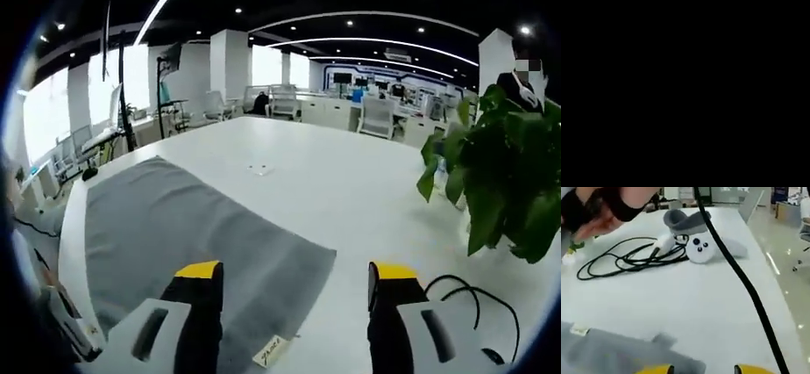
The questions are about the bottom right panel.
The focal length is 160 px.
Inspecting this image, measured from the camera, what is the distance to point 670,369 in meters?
0.099

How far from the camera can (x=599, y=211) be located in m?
0.140

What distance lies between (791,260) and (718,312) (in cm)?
258.0

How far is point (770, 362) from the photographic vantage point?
129 millimetres

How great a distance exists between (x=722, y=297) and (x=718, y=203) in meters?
5.919

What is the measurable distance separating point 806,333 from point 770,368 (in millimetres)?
1339

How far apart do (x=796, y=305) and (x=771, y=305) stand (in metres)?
1.514

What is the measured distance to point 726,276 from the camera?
28.1 centimetres

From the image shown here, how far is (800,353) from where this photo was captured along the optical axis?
0.422 feet

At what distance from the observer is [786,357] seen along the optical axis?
130 mm

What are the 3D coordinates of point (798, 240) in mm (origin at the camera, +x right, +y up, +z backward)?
(2470, 948, -2871)

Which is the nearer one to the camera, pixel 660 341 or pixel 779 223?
pixel 660 341

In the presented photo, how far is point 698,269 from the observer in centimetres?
31.1

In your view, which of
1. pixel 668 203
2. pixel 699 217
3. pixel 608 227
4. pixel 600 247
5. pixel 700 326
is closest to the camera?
pixel 608 227

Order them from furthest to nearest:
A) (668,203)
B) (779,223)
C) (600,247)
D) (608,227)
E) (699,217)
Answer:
(779,223) > (668,203) > (600,247) > (699,217) > (608,227)

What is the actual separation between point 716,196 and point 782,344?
239.69 inches

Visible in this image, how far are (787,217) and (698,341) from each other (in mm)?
5440

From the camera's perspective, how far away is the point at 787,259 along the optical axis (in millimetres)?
2223

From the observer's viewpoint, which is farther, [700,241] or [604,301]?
[700,241]

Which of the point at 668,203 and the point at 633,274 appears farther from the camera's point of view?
the point at 668,203

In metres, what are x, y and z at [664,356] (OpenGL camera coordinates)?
(-0.024, -0.077, -0.153)

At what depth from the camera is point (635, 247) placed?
1.524ft

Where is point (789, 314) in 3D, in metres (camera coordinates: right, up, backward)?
(0.141, -0.044, -0.183)
